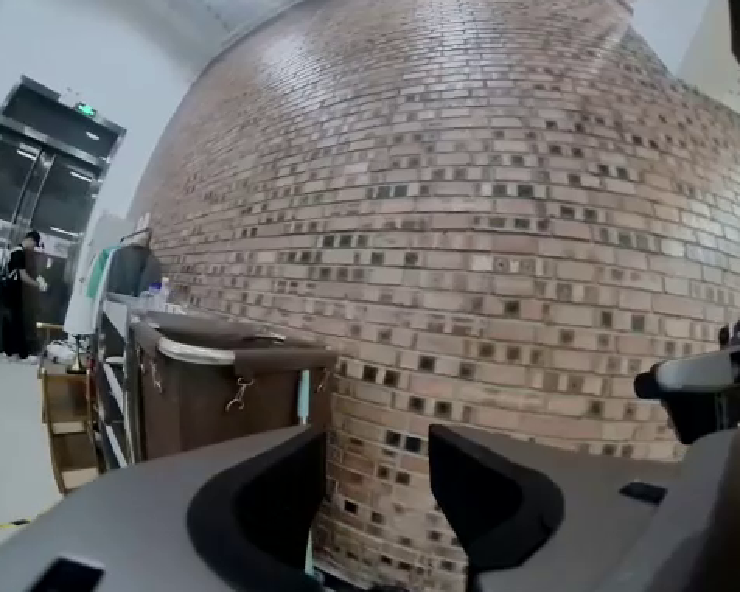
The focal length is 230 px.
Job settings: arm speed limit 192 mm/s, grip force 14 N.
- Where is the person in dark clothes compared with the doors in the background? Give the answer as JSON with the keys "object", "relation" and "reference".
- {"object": "person", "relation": "next to", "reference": "doors"}
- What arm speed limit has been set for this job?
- The arm speed limit is 192 mm/s.
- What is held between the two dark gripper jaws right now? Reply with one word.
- Nothing
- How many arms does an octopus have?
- An octopus has eight arms.
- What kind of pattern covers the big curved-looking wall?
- It has rows of bricks with scattered small dark squares.
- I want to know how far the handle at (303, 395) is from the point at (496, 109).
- 1.083 m.
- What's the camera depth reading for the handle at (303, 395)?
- 0.443 m.
